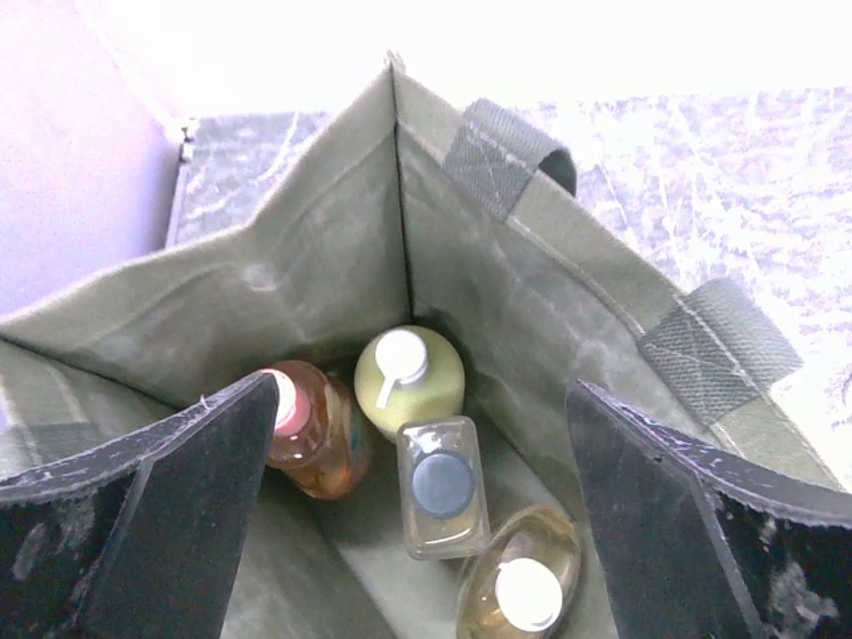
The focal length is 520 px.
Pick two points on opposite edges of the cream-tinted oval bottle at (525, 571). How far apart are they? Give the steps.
Real size ≈ 6.3 cm
Edge pixels: (465, 571), (578, 571)
Size in pixels = 578 − 465 = 113 px
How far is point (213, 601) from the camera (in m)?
0.11
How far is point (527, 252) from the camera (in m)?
0.23
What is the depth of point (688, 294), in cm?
18.4
